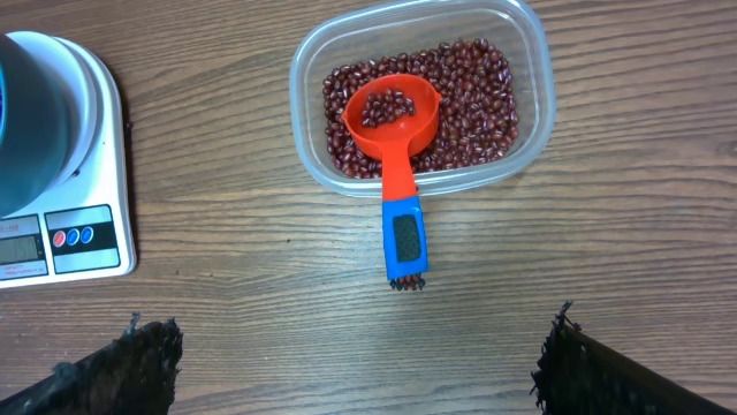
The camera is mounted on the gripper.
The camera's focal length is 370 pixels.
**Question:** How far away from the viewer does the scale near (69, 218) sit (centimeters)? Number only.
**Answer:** 32.4

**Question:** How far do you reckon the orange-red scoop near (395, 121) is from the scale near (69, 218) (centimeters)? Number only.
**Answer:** 29.5

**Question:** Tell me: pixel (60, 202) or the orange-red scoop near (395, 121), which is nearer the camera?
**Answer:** orange-red scoop near (395, 121)

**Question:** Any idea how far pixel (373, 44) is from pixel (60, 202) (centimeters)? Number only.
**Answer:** 30.1

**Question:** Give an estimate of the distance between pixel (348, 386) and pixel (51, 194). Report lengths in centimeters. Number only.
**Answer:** 30.6

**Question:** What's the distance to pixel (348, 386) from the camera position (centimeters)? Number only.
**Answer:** 29.9

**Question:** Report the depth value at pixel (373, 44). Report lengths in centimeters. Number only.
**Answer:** 25.8

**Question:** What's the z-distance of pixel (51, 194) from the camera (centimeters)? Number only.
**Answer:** 32.5

